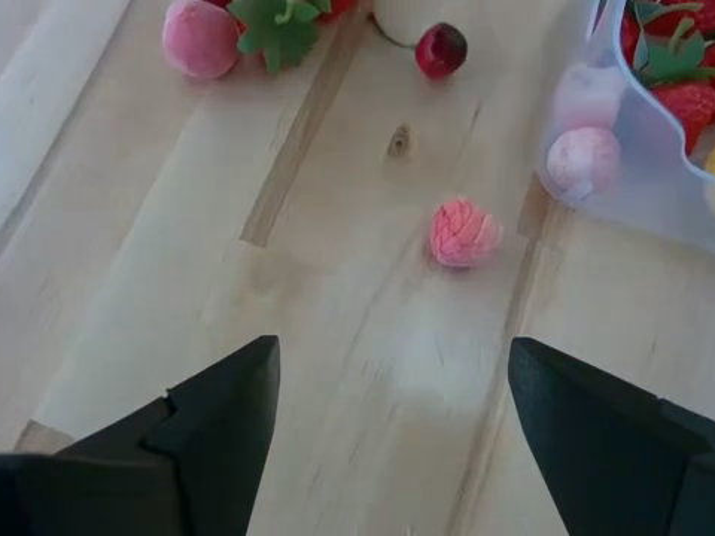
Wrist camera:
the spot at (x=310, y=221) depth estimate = 20.5 centimetres
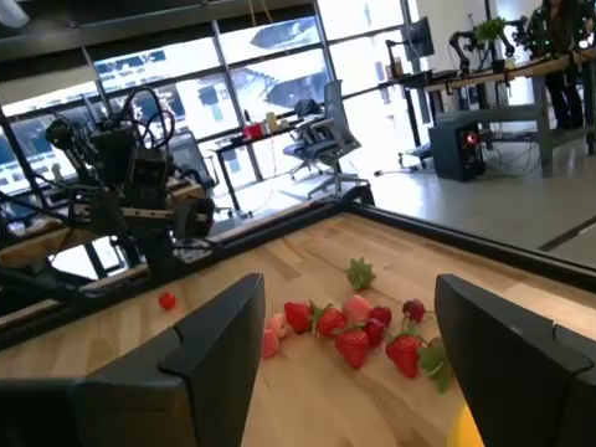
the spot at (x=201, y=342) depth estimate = 6.8 centimetres
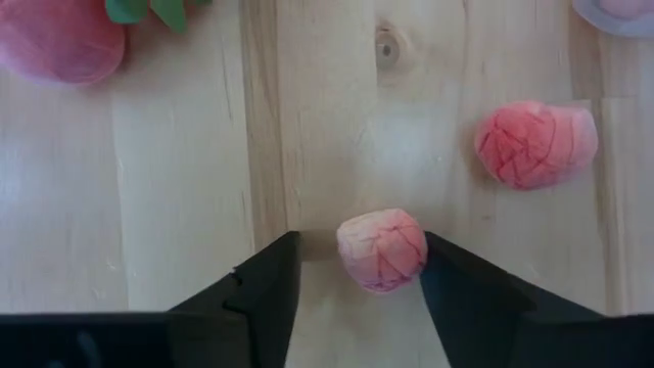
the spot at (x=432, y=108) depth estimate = 10.9 centimetres
